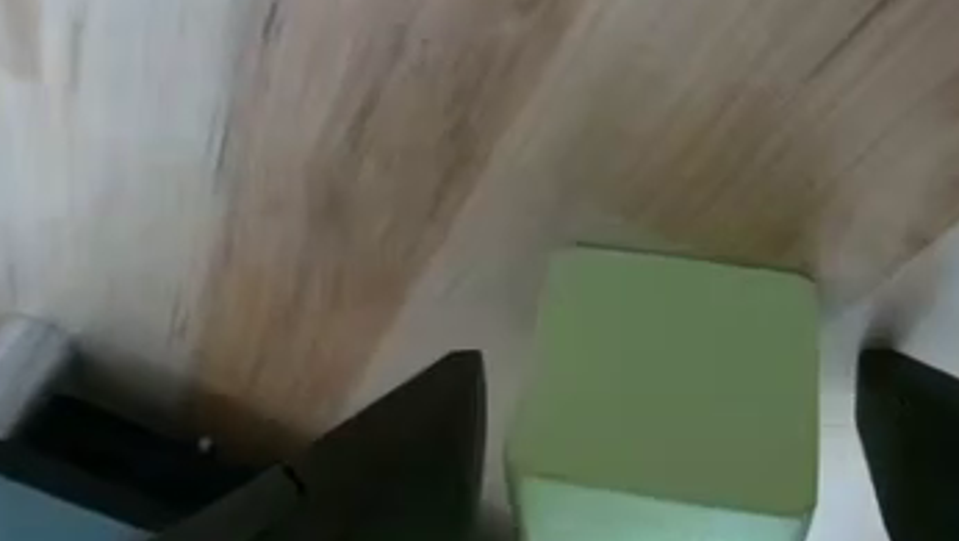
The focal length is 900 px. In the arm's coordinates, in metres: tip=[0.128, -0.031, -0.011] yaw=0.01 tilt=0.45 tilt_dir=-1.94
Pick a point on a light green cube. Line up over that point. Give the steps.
Light green cube: at (672, 434)
Going straight down, the gripper lands at: (673, 393)
Gap right in the picture ≈ 0.000 m
Gap up in the picture ≈ 0.016 m, after correcting for the viewing angle (in raw pixels, the point is below the landing spot)
Picture right, in the arm's axes = (cos(yaw), sin(yaw)) = (cos(0.01), sin(0.01)) = (1.000, 0.010)
Picture up, in the arm's axes = (-sin(yaw), cos(yaw)) = (-0.010, 1.000)
Move = gap right * picture right + gap up * picture up = 0.000 * (1.000, 0.010) + 0.016 * (-0.010, 1.000) = (0.000, 0.016) m
New position = tip + move = (0.128, -0.031) + (0.000, 0.016) = (0.128, -0.015) m
Distance to move = sqrt(0.000^2 + 0.016^2) = 0.016 m
Lined up already (within 0.02 m)? 0.016 < 0.02, so yes
